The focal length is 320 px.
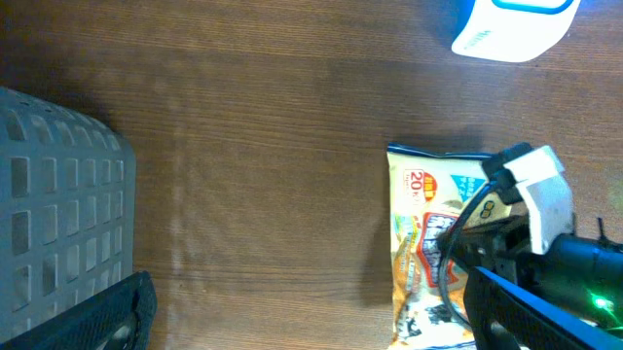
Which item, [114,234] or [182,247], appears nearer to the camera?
[114,234]

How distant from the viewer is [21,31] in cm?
37.1

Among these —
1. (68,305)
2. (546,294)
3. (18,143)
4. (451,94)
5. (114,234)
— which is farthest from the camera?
(451,94)

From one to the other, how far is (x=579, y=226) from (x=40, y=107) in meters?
0.53

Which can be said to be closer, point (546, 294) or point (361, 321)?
point (546, 294)

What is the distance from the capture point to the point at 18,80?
1.225 feet

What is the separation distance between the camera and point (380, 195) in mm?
363

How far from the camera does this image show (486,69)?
13.87 inches

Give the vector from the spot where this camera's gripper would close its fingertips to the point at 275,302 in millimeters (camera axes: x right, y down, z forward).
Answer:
(-43, 117, 277)

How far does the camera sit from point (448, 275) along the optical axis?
32.2cm

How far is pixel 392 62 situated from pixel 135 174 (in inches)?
12.87

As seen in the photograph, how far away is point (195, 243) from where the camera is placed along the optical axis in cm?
37.4

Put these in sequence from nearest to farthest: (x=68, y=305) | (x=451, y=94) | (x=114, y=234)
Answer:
1. (x=68, y=305)
2. (x=114, y=234)
3. (x=451, y=94)

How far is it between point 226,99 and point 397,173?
0.21 metres

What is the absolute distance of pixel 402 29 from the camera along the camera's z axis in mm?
354

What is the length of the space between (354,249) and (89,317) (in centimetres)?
31.7

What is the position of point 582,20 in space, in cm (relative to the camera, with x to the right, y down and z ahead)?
(29.7, -17.2, 34.6)

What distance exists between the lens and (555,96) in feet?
1.15

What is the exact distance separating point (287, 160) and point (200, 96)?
127mm

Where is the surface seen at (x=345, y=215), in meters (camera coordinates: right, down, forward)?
(0.036, 0.046, 0.365)

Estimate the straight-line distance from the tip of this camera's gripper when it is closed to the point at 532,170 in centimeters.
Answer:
21.5

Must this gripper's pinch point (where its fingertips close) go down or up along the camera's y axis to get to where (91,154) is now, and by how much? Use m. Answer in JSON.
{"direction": "up", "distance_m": 0.053}

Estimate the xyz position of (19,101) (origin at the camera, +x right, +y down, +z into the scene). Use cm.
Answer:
(-19.9, -5.0, 21.2)

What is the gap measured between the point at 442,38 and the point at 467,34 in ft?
0.14

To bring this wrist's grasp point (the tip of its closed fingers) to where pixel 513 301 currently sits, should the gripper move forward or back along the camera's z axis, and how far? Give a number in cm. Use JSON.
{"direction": "back", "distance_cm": 2.3}

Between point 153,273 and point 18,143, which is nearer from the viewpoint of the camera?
point 18,143

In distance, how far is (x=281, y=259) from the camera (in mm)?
370
